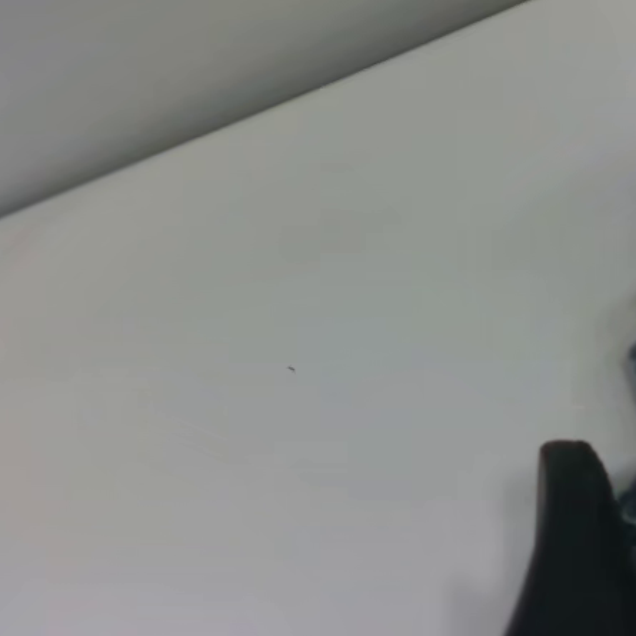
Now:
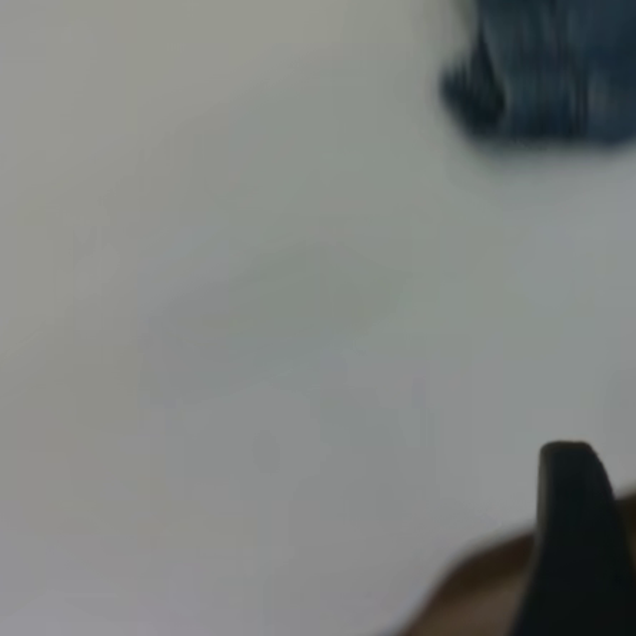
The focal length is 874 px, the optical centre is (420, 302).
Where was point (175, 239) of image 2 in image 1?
out of view
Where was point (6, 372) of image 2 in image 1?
out of view
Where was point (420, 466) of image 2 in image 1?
out of view
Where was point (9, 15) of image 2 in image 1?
[94, 385]
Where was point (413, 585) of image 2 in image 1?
out of view
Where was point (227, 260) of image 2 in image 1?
out of view
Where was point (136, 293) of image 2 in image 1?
out of view
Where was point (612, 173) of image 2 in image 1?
out of view
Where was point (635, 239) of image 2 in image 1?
out of view
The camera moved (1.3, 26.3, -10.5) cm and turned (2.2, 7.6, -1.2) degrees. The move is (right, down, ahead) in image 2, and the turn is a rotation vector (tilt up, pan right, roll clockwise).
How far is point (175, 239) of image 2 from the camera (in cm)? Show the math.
Same point in image 1: out of view, so can't triangulate
Depth by eye ≈ 52.7 cm
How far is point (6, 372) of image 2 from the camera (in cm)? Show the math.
Same point in image 1: out of view, so can't triangulate
Depth by eye ≈ 49.7 cm
